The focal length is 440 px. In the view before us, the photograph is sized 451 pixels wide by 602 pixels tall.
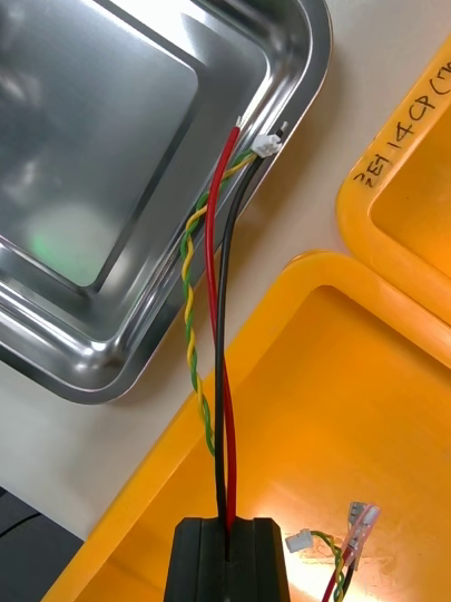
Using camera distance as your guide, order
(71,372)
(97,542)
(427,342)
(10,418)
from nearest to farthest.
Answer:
1. (427,342)
2. (97,542)
3. (71,372)
4. (10,418)

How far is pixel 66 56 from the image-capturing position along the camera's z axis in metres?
0.248

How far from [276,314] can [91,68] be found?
0.569ft

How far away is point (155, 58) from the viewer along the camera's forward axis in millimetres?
243

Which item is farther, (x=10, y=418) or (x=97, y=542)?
(x=10, y=418)

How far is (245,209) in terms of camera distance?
257mm

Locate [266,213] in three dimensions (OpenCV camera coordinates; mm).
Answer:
(24, -50, 256)

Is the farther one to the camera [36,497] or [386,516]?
[36,497]

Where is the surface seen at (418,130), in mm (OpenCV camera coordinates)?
(76, -67, 175)

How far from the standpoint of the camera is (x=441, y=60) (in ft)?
0.549

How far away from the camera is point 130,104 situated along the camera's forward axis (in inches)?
9.84

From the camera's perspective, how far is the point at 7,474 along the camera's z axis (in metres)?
0.326

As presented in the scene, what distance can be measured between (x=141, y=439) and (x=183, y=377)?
58 mm

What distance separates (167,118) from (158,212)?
52 millimetres

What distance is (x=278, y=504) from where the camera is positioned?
0.300 meters

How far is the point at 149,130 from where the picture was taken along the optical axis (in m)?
0.252

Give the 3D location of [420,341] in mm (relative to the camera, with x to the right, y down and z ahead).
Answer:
(88, 18, 196)

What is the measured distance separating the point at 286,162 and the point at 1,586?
1090mm

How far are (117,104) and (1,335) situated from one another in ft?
0.506

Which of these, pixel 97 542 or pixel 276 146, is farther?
pixel 97 542

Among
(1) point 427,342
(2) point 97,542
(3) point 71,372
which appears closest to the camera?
(1) point 427,342

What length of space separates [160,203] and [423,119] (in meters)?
0.146

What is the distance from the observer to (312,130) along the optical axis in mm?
242
